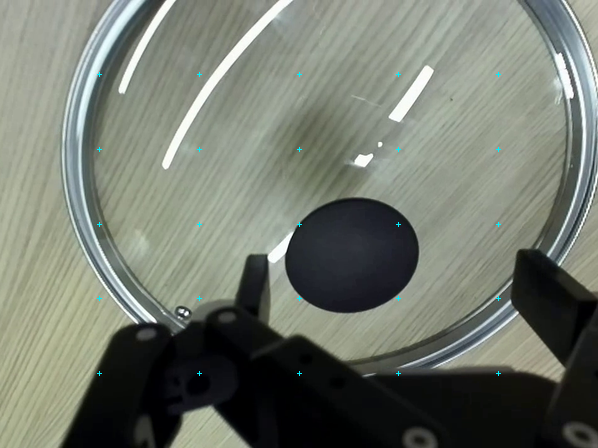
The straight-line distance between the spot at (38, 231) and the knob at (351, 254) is 184 mm.
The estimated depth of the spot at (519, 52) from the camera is 226 mm.
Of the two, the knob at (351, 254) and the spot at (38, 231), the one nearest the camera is the knob at (351, 254).
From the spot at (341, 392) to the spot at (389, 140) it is 183 mm.
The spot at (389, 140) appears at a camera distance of 245 mm.
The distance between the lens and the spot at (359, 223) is 186 mm.
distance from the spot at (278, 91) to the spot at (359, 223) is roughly 87 mm
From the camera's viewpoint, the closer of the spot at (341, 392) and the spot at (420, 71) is the spot at (341, 392).
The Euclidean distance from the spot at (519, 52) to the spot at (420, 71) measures 49 mm.
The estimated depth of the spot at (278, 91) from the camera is 230 mm.
